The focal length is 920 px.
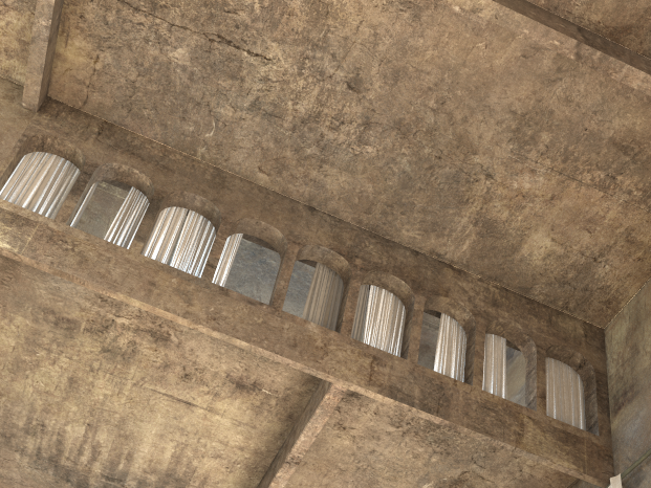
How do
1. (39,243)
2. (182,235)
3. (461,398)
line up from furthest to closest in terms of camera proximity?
(182,235)
(461,398)
(39,243)

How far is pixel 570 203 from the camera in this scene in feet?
38.8

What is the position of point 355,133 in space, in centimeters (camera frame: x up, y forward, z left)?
(130, 1168, -36)

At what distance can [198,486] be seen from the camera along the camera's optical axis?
1295 centimetres

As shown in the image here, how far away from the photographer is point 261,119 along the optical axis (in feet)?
38.6

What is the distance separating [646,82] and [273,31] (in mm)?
4088

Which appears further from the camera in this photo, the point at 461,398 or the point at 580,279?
the point at 580,279

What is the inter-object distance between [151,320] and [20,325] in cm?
177

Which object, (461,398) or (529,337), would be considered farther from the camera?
(529,337)

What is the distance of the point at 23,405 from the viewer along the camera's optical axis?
488 inches

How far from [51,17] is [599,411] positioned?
803 centimetres

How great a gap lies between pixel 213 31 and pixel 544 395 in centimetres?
586

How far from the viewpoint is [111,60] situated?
11.6m

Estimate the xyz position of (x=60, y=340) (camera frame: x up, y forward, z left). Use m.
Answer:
(-1.19, 11.47, 3.34)

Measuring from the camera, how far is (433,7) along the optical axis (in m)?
10.6

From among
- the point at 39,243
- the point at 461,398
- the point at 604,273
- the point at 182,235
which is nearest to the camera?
the point at 39,243

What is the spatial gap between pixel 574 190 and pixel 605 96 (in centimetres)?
123

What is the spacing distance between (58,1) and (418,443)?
6737 mm

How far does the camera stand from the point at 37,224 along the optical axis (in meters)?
10.3

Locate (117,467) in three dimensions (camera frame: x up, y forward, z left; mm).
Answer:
(-3200, 12954, 3016)

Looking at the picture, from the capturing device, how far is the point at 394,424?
11519mm

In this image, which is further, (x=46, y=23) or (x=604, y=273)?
(x=604, y=273)

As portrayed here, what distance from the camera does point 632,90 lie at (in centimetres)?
1087
